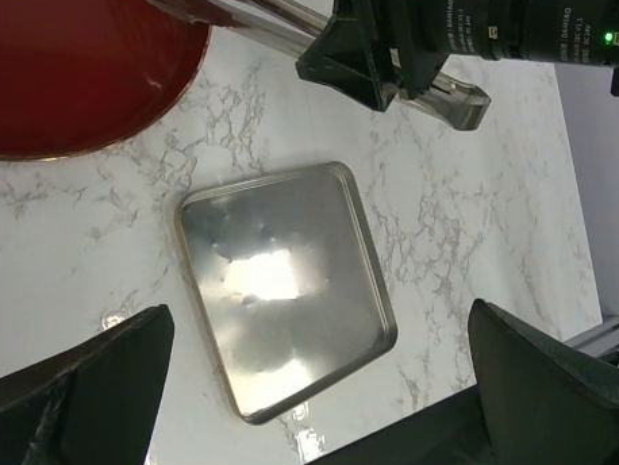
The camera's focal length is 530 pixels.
Looking at this photo, what's the depth of the point at (46,25)? Round it. Reply in plain English.
=> 36 cm or so.
How far off is the point at (308,385) from whoever took this picture? Round it. Reply in plain English.
=> Maybe 45 cm.
distance from the point at (308,385) to the point at (389,153)? Round it. Reply in plain English.
=> Around 25 cm, point to point.
Checking: how far is the point at (46,25) from the point at (272,92)? Round it. Reply in plain English.
=> Roughly 18 cm.
From where the camera is, is the point at (364,383) the more distant one compared to the point at (133,198)?
=> yes
Find the depth of the point at (389,153). Round it. Reply in plain English.
=> The depth is 56 cm.
